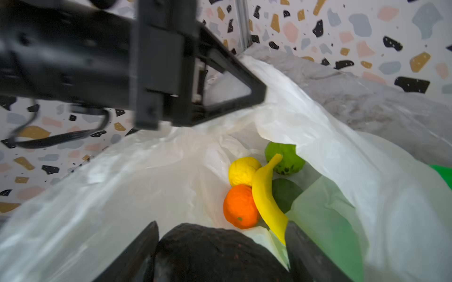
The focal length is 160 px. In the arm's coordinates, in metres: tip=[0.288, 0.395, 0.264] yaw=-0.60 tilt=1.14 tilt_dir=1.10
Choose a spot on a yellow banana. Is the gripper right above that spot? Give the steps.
Yellow banana: pixel (267, 213)
Where the gripper would land: (220, 230)
Gap right in the image ~ 0.027 m
Gap up in the image ~ 0.042 m
Image right, in the arm's axes = (cos(yaw), sin(yaw)) = (cos(-0.60), sin(-0.60)) = (0.825, -0.565)
Image up, in the arm's axes = (-sin(yaw), cos(yaw)) = (0.565, 0.825)
Move = gap right * image right + gap up * image up = 0.027 * (0.825, -0.565) + 0.042 * (0.565, 0.825) = (0.046, 0.019) m
Goal = tip + move = (0.288, 0.395) + (0.046, 0.019) = (0.334, 0.414) m
Distance to move = sqrt(0.046**2 + 0.019**2) = 0.050 m
Lined up (within 0.02 m)? 0.050 >= 0.02, so no
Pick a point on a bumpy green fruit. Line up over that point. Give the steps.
Bumpy green fruit: pixel (292, 162)
Where the gripper would land: (220, 230)
Gap right in the image ~ 0.087 m
Gap up in the image ~ 0.128 m
Image right, in the arm's axes = (cos(yaw), sin(yaw)) = (cos(-0.60), sin(-0.60)) = (0.825, -0.565)
Image up, in the arm's axes = (-sin(yaw), cos(yaw)) = (0.565, 0.825)
Move = gap right * image right + gap up * image up = 0.087 * (0.825, -0.565) + 0.128 * (0.565, 0.825) = (0.144, 0.056) m
Goal = tip + move = (0.288, 0.395) + (0.144, 0.056) = (0.432, 0.451) m
Distance to move = sqrt(0.144**2 + 0.056**2) = 0.155 m
Lined up before the move (within 0.02 m)? 0.155 >= 0.02, so no
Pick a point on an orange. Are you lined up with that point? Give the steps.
Orange: pixel (240, 212)
Where the gripper would land: (220, 230)
Gap right in the image ~ -0.017 m, after correcting for the viewing angle (in raw pixels, the point is right of the landing spot)
Gap up in the image ~ 0.057 m
Image right, in the arm's axes = (cos(yaw), sin(yaw)) = (cos(-0.60), sin(-0.60)) = (0.825, -0.565)
Image up, in the arm's axes = (-sin(yaw), cos(yaw)) = (0.565, 0.825)
Move = gap right * image right + gap up * image up = -0.017 * (0.825, -0.565) + 0.057 * (0.565, 0.825) = (0.018, 0.057) m
Goal = tip + move = (0.288, 0.395) + (0.018, 0.057) = (0.306, 0.452) m
Distance to move = sqrt(0.018**2 + 0.057**2) = 0.060 m
Lined up (within 0.02 m)? 0.060 >= 0.02, so no
